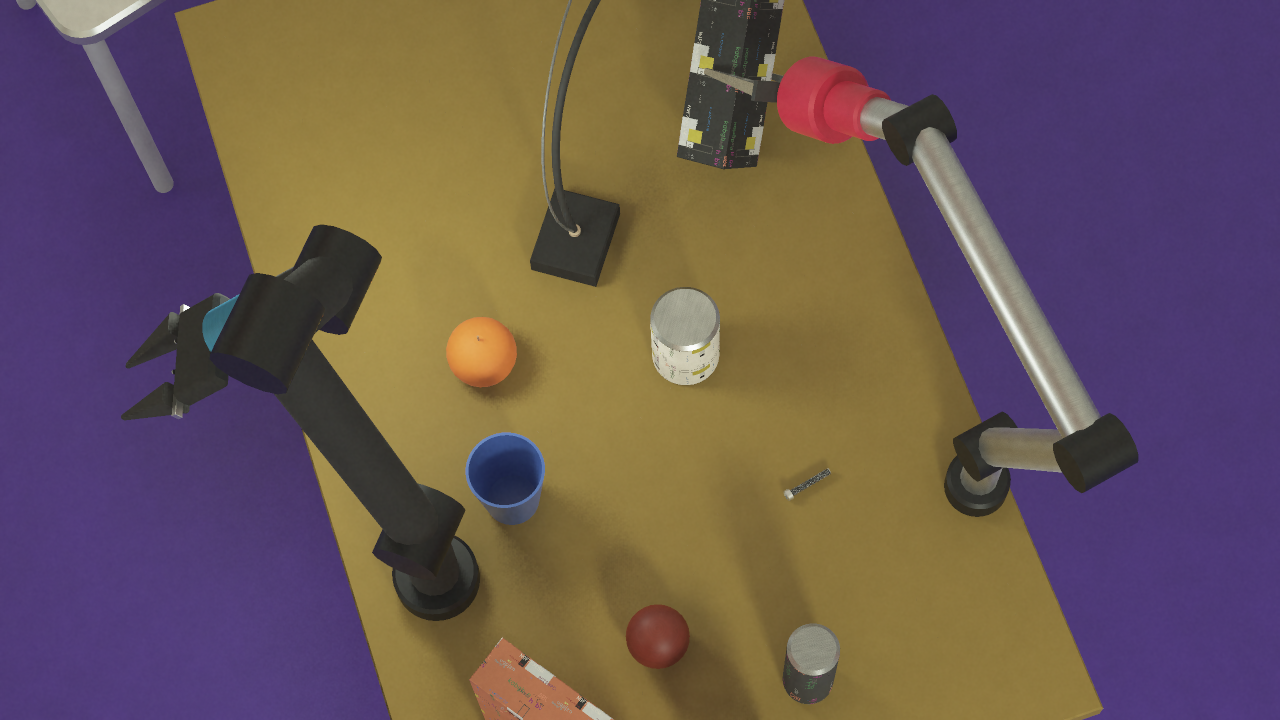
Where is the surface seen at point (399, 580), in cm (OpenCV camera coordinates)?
(-25.3, 23.2, 241.6)

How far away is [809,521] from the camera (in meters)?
2.46

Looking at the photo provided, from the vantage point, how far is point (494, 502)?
2.48 meters

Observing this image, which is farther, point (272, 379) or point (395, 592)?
point (395, 592)

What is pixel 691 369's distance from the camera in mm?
2478

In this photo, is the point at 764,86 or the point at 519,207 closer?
the point at 764,86

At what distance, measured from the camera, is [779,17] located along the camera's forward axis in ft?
8.33

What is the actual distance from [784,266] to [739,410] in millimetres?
180

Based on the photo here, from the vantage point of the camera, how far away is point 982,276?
217.3 centimetres

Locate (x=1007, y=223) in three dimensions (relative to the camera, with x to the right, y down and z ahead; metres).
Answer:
(0.519, -0.193, 3.245)

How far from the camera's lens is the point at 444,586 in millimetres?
2391

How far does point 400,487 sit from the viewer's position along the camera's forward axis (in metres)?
2.15

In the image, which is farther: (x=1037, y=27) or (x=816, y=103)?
(x=1037, y=27)

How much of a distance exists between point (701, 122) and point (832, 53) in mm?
860

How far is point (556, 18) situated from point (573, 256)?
32.2 cm

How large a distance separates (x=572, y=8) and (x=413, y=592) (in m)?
0.74

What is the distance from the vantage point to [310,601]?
3068 mm
